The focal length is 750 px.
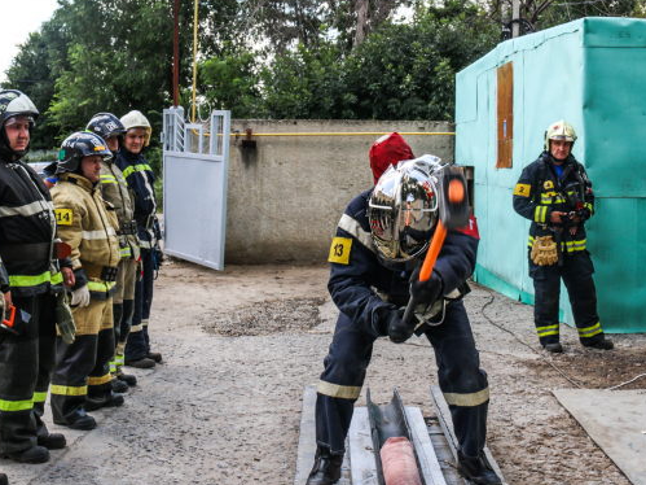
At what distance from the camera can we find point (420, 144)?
12642mm

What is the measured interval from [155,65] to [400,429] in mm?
31202

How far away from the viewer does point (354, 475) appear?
3.95m

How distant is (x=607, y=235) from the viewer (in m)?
7.33

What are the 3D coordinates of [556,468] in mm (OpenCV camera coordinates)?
(1347, 1306, 4278)

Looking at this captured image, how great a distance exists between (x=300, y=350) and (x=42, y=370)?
2901 mm

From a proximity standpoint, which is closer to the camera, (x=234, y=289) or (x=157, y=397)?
(x=157, y=397)

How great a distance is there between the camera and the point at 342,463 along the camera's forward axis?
13.9 feet

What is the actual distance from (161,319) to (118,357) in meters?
2.55

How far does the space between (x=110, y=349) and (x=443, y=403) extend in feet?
7.83

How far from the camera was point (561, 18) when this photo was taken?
23970 mm

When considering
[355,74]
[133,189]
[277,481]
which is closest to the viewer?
[277,481]

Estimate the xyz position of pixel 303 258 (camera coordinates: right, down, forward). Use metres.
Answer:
(-0.32, 0.27, 12.67)

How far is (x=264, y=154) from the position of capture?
12.4 meters

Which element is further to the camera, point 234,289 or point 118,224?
point 234,289

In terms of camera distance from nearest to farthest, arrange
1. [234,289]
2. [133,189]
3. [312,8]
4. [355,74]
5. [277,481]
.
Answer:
[277,481] < [133,189] < [234,289] < [355,74] < [312,8]

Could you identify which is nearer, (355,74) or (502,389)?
(502,389)

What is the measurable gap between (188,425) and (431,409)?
167 centimetres

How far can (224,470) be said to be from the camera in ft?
14.3

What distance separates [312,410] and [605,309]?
147 inches

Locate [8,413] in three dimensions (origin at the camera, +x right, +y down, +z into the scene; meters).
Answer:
(-1.80, 0.97, 4.45)

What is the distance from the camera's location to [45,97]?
47.1m

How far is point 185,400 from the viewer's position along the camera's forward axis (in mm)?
5716
